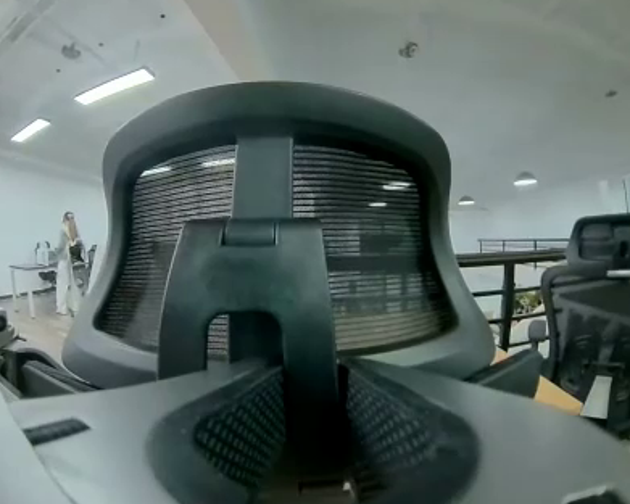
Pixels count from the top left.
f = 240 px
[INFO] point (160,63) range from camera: 8.0 feet
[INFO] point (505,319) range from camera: 4.0 feet
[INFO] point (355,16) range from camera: 6.1 feet
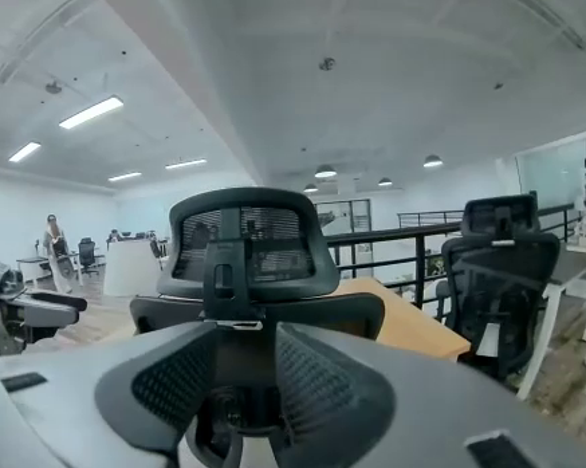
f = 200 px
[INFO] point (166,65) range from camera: 2.6 feet
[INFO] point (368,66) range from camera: 8.6 feet
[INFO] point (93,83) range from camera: 5.4 feet
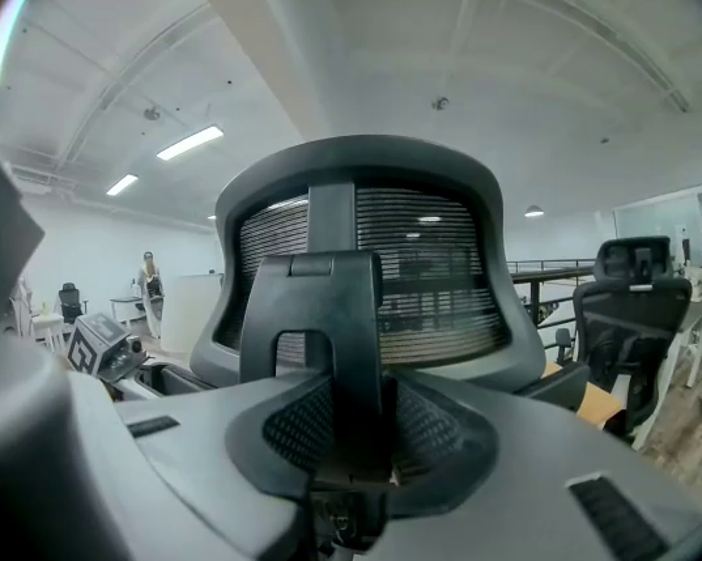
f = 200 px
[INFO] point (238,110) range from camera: 7.1 feet
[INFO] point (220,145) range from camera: 9.4 feet
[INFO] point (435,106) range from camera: 6.4 feet
